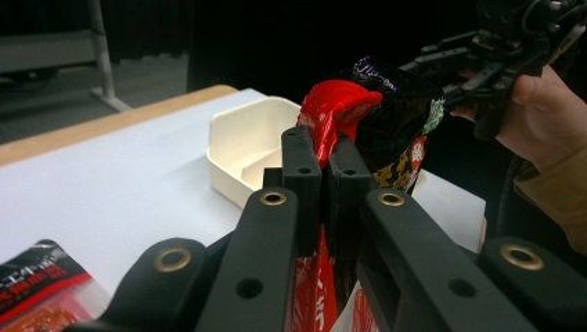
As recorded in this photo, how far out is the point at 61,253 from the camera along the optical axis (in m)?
0.274

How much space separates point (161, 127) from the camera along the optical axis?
47.9cm

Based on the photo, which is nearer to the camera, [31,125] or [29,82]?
[31,125]

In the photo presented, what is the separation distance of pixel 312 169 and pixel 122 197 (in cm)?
33.3

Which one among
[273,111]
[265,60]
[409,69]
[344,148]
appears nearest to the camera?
[344,148]

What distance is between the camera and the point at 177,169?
0.407 m

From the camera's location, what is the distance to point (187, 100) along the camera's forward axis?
1.948ft

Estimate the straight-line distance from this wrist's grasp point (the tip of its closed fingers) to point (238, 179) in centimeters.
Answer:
23.4

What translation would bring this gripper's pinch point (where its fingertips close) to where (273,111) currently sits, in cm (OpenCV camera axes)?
(-3.4, -7.5, 32.7)

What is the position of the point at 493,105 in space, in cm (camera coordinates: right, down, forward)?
(17.0, -5.1, 25.3)

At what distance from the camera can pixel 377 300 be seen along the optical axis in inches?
2.83

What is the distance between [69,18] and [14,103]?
54.8cm

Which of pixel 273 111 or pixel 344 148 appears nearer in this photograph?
pixel 344 148

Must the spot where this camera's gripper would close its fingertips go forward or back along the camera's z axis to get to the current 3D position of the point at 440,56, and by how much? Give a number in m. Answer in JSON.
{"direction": "forward", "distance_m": 0.189}

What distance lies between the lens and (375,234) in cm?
6.9

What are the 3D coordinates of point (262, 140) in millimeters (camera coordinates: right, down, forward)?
(-46, -38, 446)

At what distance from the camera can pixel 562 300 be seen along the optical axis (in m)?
0.047

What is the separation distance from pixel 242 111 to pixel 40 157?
0.842 feet

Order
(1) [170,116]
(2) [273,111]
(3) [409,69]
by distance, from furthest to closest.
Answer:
(1) [170,116] > (2) [273,111] > (3) [409,69]

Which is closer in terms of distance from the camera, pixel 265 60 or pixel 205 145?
pixel 205 145

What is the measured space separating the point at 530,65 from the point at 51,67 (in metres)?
1.897

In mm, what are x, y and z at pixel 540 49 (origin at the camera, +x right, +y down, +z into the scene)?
(208, -99, 251)

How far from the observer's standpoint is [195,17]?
4.348ft

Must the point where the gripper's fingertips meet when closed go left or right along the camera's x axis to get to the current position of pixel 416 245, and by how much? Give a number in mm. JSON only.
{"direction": "right", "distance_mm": 19}

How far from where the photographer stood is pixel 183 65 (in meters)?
2.366

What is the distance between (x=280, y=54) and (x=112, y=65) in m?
1.557

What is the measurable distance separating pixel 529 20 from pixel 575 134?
0.109 m
